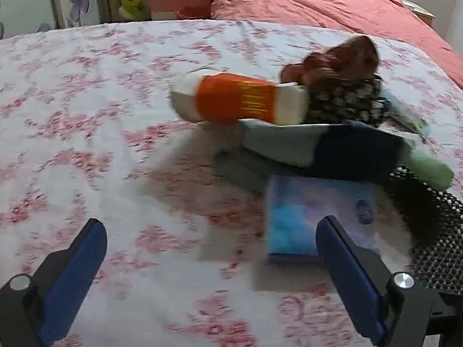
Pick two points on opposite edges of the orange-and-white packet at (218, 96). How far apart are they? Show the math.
Real size ≈ 9.5 cm
Opposite edges: (170, 93), (308, 103)
Size in pixels = √((308 − 170)² + (103 − 93)²) = 138 px
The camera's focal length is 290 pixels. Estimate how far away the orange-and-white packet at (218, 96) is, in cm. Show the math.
Depth = focal length × real size ÷ size in pixels = 290 × 9.5 ÷ 138 = 20.0 cm
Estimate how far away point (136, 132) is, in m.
0.249
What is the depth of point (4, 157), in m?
0.223
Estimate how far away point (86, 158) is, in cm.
22.5
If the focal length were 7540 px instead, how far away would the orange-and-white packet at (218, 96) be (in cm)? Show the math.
Depth = focal length × real size ÷ size in pixels = 7540 × 9.5 ÷ 138 = 519.1 cm
